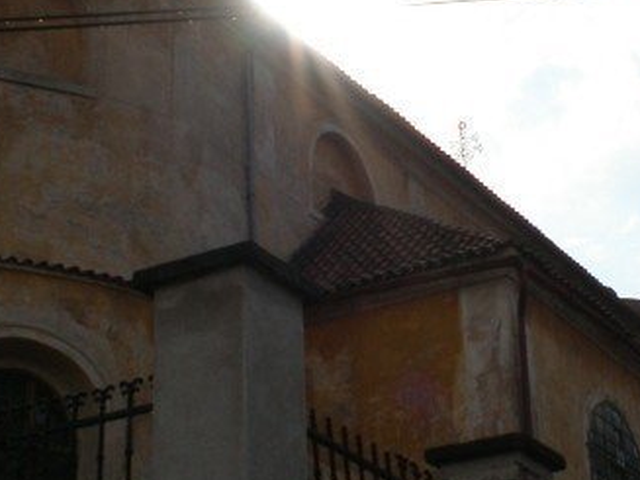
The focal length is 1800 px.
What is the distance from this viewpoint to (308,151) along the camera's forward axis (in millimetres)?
19656

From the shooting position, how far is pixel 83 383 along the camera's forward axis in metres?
15.8

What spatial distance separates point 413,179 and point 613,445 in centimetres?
504

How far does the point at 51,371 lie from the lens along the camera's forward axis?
15.8 metres

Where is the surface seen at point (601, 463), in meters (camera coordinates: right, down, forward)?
(2.86, 2.27, 18.30)

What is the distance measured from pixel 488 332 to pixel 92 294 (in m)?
3.61

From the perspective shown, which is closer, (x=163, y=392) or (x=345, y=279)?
(x=163, y=392)

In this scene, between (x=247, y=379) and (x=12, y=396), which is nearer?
(x=247, y=379)

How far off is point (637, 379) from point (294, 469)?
12.0 m

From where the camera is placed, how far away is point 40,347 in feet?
51.3

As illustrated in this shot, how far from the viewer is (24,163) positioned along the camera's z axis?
53.1ft

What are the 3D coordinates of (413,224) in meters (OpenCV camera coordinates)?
(0.98, -0.16, 18.82)

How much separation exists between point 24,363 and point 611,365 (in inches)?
258

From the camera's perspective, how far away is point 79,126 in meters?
16.6

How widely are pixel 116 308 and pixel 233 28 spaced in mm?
3902

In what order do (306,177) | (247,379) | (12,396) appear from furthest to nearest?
(306,177), (12,396), (247,379)

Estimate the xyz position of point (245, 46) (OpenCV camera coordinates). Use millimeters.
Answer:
(-779, -2029, 18790)

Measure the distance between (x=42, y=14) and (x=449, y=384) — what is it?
17.2 feet

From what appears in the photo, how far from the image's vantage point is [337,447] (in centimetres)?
903

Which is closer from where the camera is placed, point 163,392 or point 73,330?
point 163,392

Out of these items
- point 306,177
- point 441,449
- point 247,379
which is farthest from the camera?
point 306,177

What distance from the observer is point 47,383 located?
51.9 ft

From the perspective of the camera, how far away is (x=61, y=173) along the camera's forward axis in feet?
53.6
